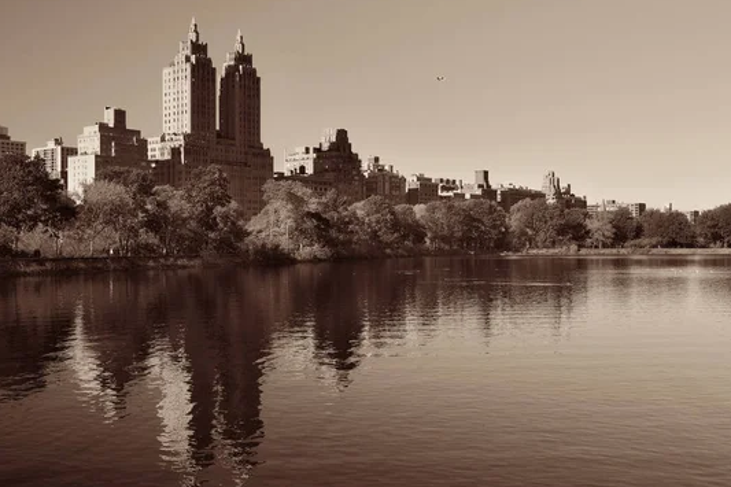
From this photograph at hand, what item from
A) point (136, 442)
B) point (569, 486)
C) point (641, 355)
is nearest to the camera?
point (569, 486)

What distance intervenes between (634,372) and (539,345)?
35.8ft

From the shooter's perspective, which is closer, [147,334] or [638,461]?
[638,461]

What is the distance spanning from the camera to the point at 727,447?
30.8 metres

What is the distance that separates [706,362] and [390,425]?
981 inches

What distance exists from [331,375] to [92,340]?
2133 centimetres

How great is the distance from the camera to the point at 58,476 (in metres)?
27.6

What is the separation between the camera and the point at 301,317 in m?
73.3

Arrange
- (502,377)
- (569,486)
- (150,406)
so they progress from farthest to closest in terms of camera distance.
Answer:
1. (502,377)
2. (150,406)
3. (569,486)

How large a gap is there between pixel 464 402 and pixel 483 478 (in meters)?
10.6

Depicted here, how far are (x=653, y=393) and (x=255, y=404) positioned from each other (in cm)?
1929

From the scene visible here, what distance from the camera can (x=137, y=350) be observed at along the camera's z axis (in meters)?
53.1

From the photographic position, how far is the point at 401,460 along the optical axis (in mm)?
29429

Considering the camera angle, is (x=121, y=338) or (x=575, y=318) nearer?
(x=121, y=338)

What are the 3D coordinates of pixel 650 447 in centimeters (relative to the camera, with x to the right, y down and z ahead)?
(1059, 759, 3087)

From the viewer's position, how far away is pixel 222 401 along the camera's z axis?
38392 millimetres

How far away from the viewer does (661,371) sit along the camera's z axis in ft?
154

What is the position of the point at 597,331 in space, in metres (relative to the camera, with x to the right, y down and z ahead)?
(18.16, 6.88, 64.99)

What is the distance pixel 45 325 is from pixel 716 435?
5126cm

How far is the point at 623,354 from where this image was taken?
5277cm

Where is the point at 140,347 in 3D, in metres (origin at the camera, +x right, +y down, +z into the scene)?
(-14.76, 6.84, 54.32)

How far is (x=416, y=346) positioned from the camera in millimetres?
55930

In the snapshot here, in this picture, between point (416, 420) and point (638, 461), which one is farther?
point (416, 420)
